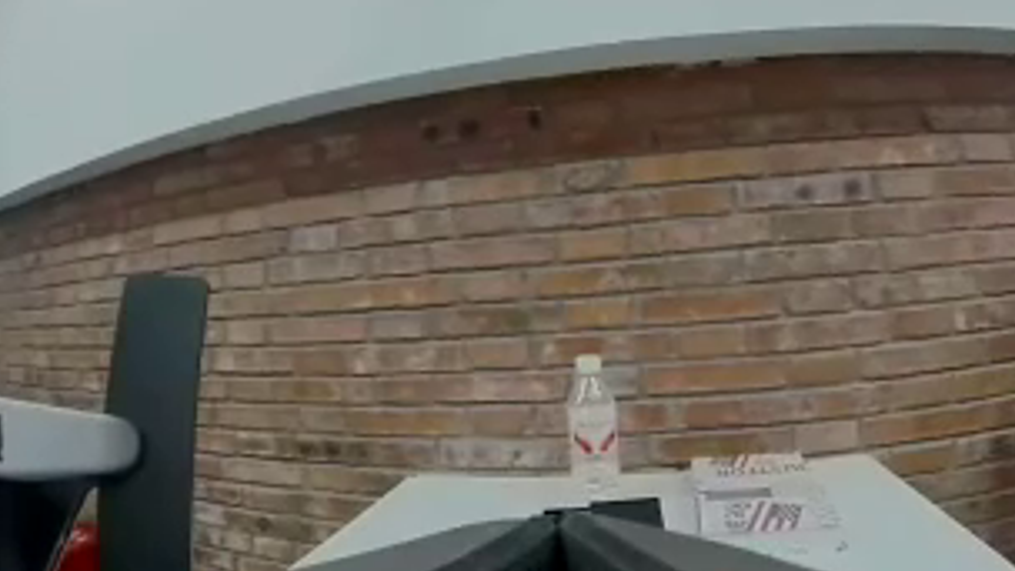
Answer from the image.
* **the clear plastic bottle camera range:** 0.63m
